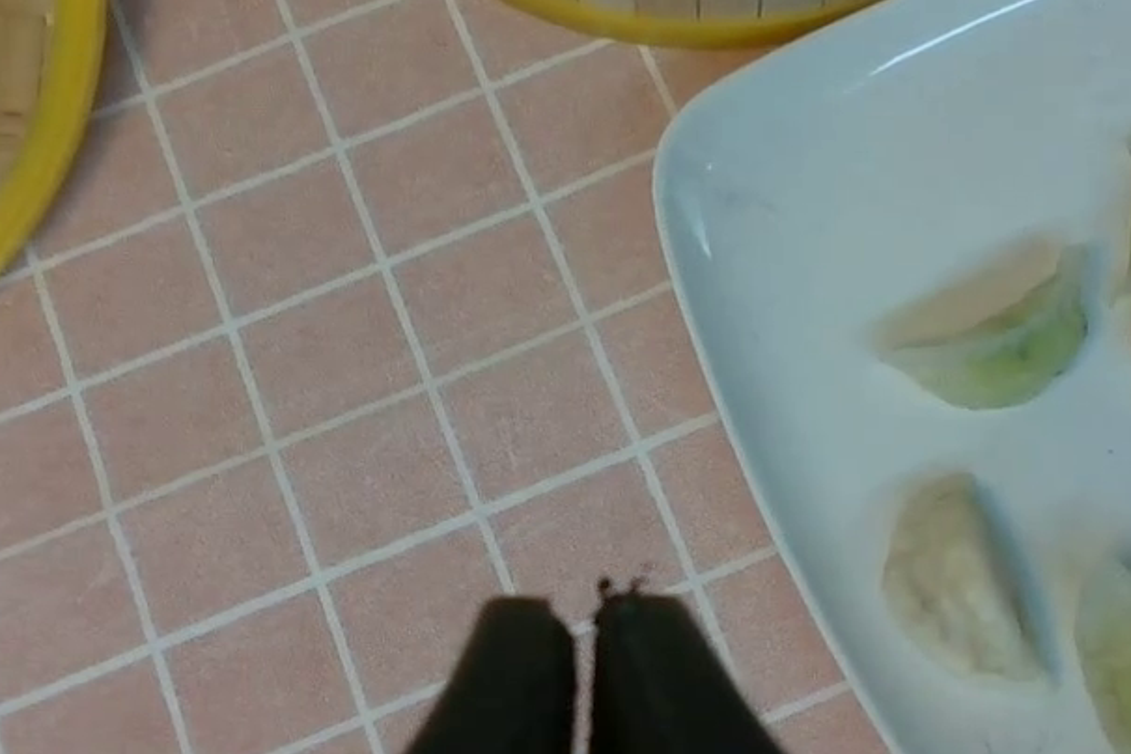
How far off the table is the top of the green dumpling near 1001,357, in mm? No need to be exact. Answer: Its top is 19 millimeters up.
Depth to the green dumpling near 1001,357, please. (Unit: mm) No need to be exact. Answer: The camera is 448 millimeters from the green dumpling near 1001,357.
